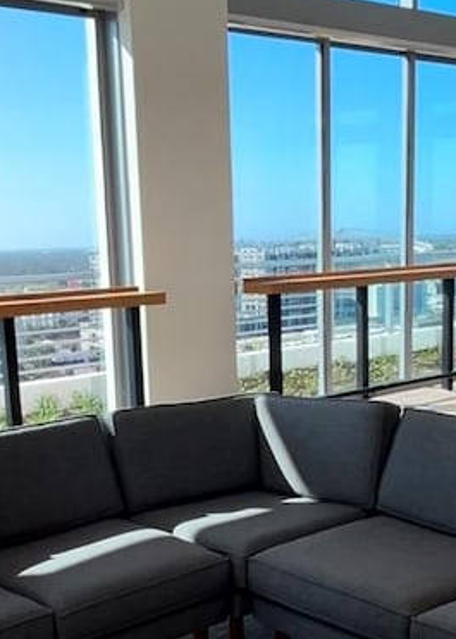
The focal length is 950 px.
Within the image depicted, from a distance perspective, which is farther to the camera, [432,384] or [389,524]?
[432,384]

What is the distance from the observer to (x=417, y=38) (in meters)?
7.68

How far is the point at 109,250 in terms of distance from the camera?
19.7ft

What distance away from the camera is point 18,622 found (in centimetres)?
244

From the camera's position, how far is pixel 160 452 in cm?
350

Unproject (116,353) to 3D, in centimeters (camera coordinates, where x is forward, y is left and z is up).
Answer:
(597, 70, -23)

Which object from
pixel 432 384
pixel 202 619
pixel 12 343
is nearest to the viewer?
pixel 202 619

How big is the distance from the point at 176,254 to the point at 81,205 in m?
0.64

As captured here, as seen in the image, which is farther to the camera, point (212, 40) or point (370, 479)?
point (212, 40)

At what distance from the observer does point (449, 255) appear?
27.5 ft

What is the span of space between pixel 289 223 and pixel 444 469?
4.18 m

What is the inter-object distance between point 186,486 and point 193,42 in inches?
135

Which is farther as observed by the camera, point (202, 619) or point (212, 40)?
point (212, 40)

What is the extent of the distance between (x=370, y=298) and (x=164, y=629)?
4.11 meters

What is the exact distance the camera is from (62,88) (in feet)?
19.3

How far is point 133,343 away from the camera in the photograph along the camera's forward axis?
4.48 m

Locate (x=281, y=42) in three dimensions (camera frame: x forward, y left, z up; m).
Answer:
(6.98, -0.36, 1.88)

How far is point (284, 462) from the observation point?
11.8 ft

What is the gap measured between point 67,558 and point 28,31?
3785 millimetres

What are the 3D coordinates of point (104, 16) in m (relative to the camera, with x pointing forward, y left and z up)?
(5.96, 0.74, 1.76)

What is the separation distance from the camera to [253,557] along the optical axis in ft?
9.49

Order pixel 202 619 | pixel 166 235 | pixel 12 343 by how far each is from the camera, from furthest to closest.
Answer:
pixel 166 235, pixel 12 343, pixel 202 619

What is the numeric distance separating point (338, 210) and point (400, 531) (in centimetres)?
461
